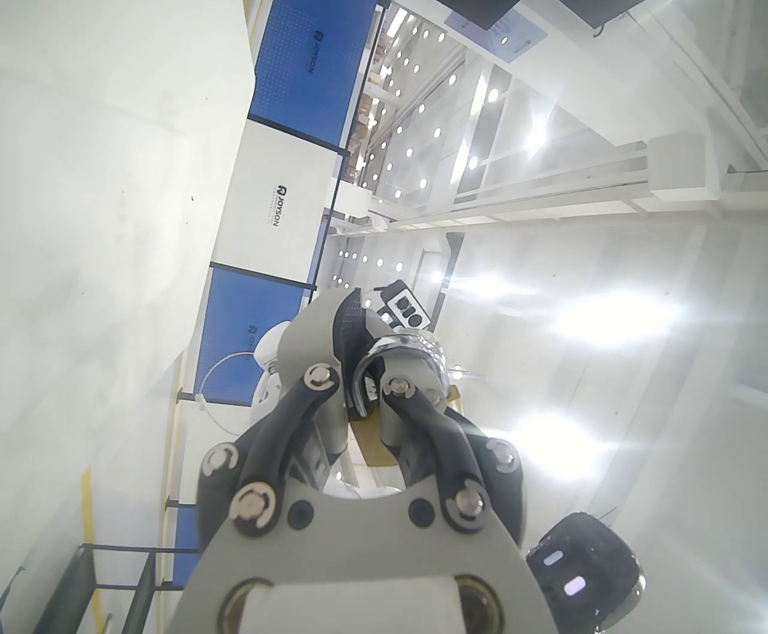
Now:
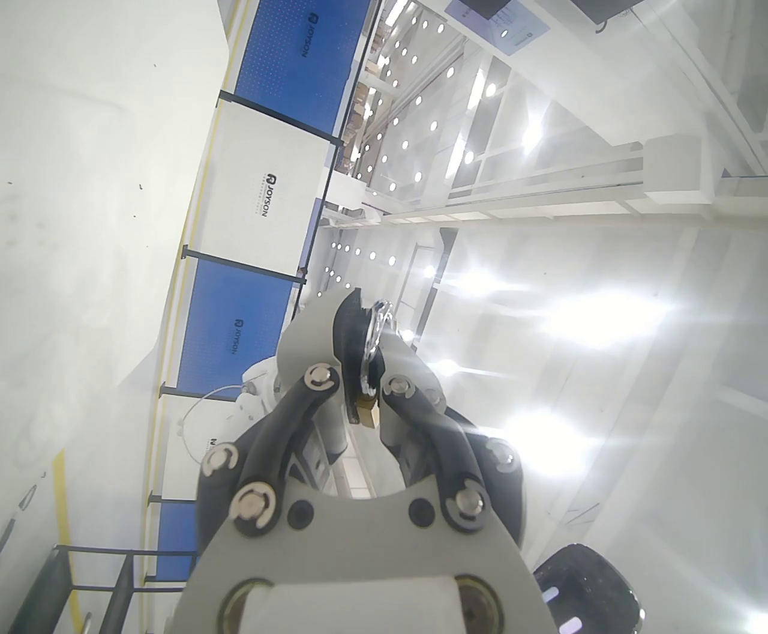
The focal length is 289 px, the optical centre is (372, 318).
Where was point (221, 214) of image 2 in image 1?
[235, 225]
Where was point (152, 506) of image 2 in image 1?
[169, 511]
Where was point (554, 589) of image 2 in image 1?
[558, 553]
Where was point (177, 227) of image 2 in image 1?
[213, 235]
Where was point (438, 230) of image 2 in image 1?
[444, 236]
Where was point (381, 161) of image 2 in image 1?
[386, 169]
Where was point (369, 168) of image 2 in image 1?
[375, 176]
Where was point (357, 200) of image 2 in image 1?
[363, 208]
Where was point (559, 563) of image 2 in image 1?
[562, 533]
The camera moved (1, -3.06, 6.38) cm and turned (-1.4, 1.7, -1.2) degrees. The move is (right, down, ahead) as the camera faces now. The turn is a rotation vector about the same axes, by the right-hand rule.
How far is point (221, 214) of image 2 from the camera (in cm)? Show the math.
Same point in image 1: (235, 225)
Lens distortion: small
Corrected for the turn = (235, 225) rotated by (1.4, -1.7, 1.2) degrees = (225, 213)
Disparity in x = 225 - 221 = 4 px, too small to triangulate
Depth by eye: about 274.3 cm
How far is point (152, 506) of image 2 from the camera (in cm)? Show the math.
Same point in image 1: (169, 511)
Lens distortion: too large to triangulate
Depth by eye: about 347.1 cm
